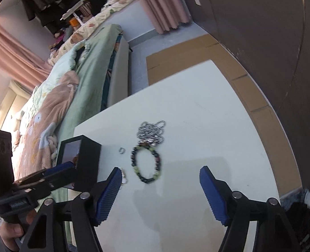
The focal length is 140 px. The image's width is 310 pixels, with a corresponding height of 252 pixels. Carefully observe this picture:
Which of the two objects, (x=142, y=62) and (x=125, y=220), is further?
(x=142, y=62)

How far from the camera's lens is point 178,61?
1022 millimetres

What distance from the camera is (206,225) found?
0.458 feet

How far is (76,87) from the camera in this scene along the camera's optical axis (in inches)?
22.93

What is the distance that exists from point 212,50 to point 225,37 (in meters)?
0.177

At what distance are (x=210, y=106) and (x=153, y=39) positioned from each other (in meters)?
1.587

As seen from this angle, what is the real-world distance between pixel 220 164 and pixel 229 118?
7.4cm

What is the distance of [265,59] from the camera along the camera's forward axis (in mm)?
440

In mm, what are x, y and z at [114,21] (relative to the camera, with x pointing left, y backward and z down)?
(497, -1221, -1240)

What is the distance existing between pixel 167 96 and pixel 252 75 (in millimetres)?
727

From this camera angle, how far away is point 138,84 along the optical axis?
1.110m

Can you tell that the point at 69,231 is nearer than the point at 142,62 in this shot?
Yes

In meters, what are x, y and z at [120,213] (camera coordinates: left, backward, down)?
(0.063, -0.206, 0.156)

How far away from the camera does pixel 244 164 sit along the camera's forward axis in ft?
0.505

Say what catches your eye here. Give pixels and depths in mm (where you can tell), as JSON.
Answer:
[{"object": "brooch", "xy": [124, 179]}, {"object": "peach blanket", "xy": [48, 113], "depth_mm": 489}, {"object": "box wall", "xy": [86, 162], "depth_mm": 253}, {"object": "bracelet", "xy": [147, 164]}]

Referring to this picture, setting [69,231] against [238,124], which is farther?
[69,231]

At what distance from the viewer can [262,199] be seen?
118 mm

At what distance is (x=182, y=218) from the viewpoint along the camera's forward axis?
0.161 metres
